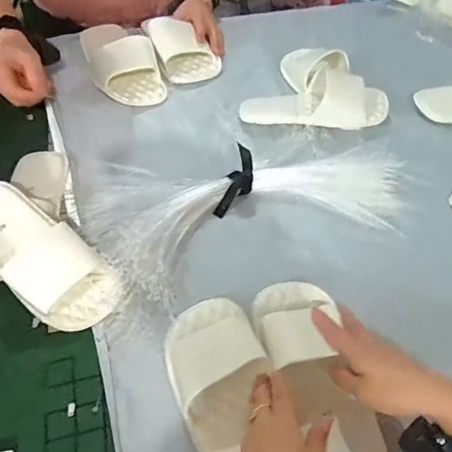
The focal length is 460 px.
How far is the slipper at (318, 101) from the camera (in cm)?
75.8
